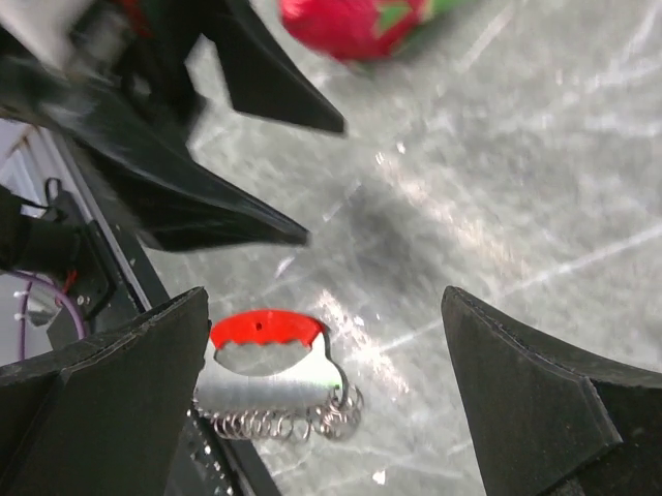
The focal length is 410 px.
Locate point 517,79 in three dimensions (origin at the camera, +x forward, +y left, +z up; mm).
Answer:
(302, -134, 125)

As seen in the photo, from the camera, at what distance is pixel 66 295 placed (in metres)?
0.471

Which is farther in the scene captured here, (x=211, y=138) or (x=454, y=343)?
(x=211, y=138)

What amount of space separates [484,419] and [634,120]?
249 mm

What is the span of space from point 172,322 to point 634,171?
27.8 centimetres

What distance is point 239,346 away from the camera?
355 mm

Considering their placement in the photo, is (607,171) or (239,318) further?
(239,318)

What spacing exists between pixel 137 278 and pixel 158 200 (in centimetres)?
29.3

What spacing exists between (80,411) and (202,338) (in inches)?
2.57

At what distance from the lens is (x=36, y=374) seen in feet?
0.235

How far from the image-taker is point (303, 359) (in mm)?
323

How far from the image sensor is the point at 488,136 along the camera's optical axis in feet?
0.988

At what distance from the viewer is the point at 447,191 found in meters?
0.305

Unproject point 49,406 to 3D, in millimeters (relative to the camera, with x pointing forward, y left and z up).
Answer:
(68, 49, -27)

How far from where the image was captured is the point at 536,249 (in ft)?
0.873

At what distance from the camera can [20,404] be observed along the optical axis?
0.062 meters

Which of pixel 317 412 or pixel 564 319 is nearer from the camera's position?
pixel 564 319
